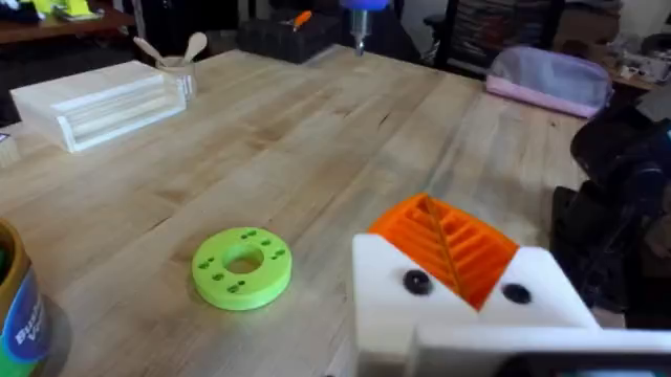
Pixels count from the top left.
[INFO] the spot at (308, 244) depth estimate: 16.3 inches.
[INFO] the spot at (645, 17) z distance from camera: 77.1 inches.
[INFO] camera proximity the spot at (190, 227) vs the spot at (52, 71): The spot at (190, 227).
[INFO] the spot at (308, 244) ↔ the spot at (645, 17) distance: 96.0 inches.
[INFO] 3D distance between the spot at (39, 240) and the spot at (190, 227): 5.7 inches.
